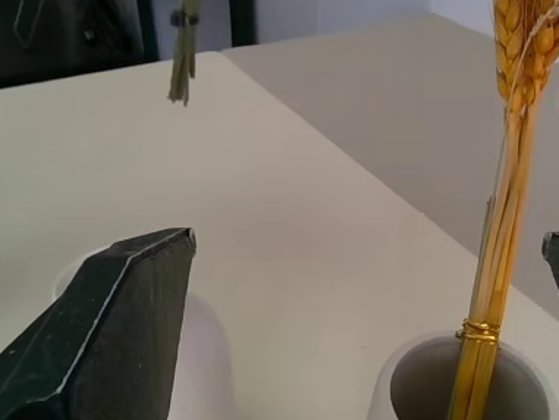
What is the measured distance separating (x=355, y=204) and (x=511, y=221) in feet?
1.078

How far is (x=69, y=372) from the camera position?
62 millimetres

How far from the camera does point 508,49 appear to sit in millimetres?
164

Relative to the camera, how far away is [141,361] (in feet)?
0.257

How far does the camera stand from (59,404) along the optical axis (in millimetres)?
60

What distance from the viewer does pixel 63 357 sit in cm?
6.4

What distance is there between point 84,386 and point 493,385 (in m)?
0.171

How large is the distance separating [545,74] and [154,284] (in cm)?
13.3

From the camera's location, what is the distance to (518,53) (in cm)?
16.3

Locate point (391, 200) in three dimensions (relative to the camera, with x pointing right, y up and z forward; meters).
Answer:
(0.100, 0.009, 0.516)

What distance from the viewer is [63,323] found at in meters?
0.068

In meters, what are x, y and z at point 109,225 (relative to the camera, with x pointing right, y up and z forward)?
(-0.140, -0.012, 0.490)

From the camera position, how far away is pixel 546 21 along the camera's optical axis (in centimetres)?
15.3

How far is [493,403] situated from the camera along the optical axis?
0.651 feet

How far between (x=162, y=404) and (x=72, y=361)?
2.7cm

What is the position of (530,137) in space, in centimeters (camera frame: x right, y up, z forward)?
(7.7, 2.2, 17.2)
